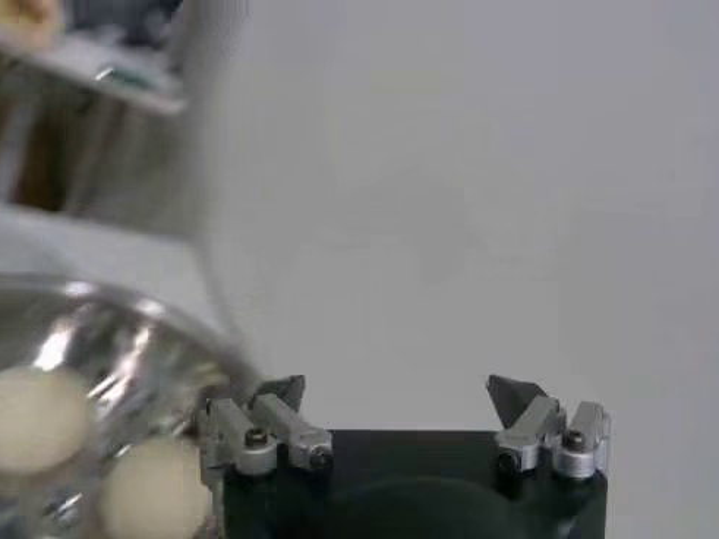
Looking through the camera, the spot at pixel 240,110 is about 938mm away.
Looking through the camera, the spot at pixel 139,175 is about 1311mm away.
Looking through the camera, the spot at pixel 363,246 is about 607mm away.
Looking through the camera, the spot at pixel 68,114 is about 1502mm away.
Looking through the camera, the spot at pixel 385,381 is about 539mm away.
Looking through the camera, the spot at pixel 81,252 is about 744mm away.
